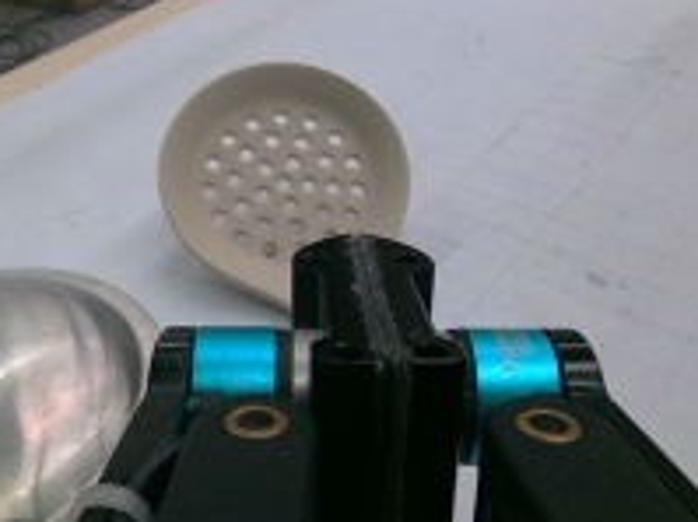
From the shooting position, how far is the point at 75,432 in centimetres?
24.7

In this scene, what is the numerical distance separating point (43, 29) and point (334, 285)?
233.5 cm

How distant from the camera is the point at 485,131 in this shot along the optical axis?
392mm

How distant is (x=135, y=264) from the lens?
31.9 centimetres

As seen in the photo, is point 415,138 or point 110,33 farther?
point 110,33

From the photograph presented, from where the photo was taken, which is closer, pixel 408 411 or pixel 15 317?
pixel 408 411

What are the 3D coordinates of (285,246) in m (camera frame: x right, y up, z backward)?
(-0.026, 0.006, -0.307)

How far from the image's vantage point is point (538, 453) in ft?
0.211

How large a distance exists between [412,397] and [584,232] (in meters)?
0.275

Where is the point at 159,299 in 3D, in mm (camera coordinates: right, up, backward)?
(-77, -16, -302)

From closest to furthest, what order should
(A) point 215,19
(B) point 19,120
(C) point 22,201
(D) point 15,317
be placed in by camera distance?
(D) point 15,317 → (C) point 22,201 → (B) point 19,120 → (A) point 215,19

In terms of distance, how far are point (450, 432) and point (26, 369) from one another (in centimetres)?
23.3

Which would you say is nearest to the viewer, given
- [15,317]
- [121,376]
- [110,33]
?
[121,376]

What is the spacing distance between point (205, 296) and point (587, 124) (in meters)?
0.217

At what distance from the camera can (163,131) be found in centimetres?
40.4

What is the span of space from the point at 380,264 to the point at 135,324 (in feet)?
0.714

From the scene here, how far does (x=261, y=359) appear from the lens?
74 mm

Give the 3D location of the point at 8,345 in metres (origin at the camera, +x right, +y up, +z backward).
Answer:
(-0.128, -0.032, -0.275)

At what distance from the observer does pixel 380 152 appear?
0.319m

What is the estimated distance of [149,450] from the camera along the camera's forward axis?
0.066 meters

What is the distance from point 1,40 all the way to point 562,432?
93.29 inches

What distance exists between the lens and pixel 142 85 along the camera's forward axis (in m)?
0.445

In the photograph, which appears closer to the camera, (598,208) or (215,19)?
(598,208)
